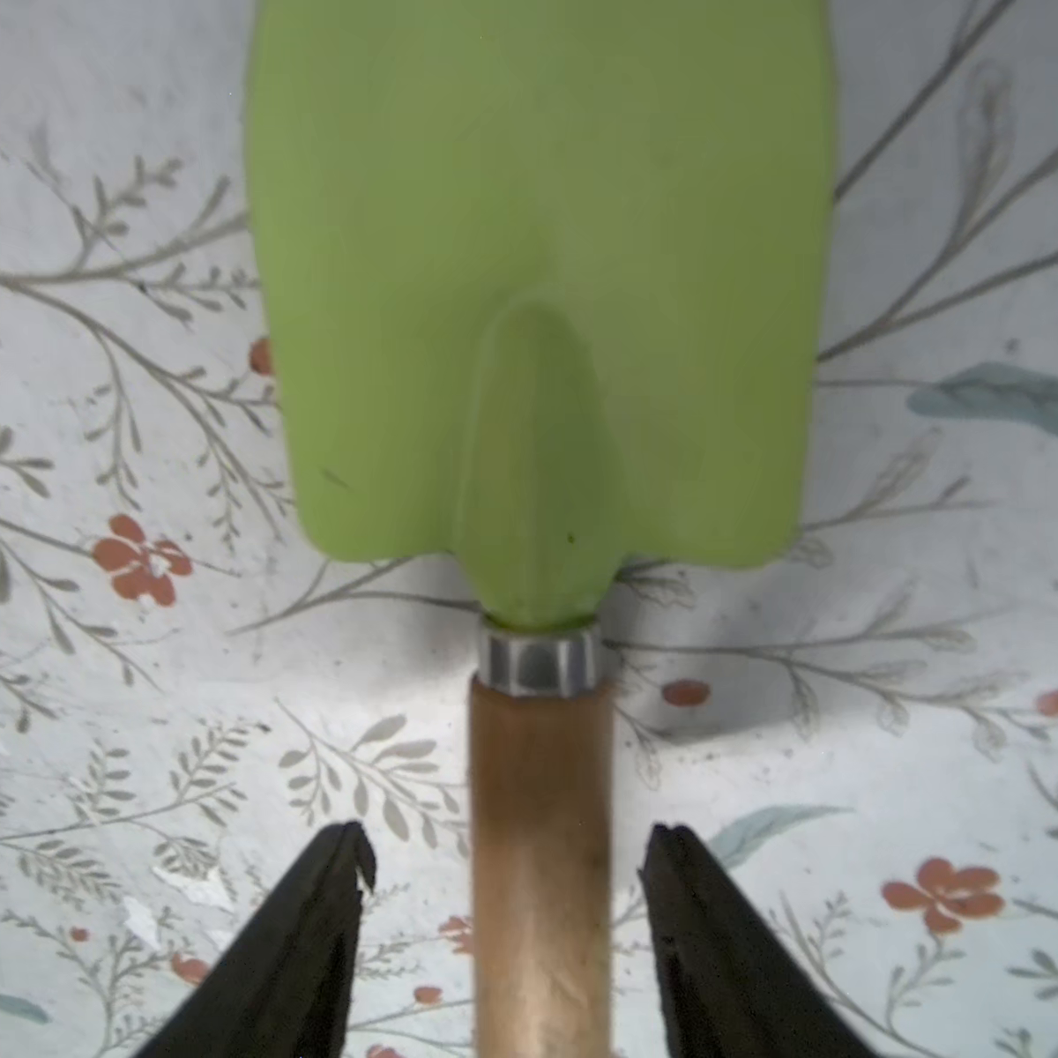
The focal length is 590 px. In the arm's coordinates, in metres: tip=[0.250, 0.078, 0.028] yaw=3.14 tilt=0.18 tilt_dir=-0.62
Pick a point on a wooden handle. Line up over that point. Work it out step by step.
Wooden handle: at (563, 861)
Going straight down, the gripper lands at: (514, 856)
Gap right in the image ≈ 0.008 m
Gap up in the image ≈ 0.005 m
Image right, in the arm's axes = (cos(yaw), sin(yaw)) = (cos(3.14), sin(3.14)) = (-1.000, 0.002)
Image up, in the arm's axes = (-sin(yaw), cos(yaw)) = (-0.002, -1.000)
Move = gap right × image right + gap up × image up = 0.008 × (-1.000, 0.002) + 0.005 × (-0.002, -1.000) = (-0.008, -0.005) m
Target = tip + move = (0.250, 0.078) + (-0.008, -0.005) = (0.242, 0.073) m
Distance to move = √((-0.008)² + (-0.005)²) = 0.009 m
Lined up to begin with (within 0.02 m)? 0.009 < 0.02, so yes
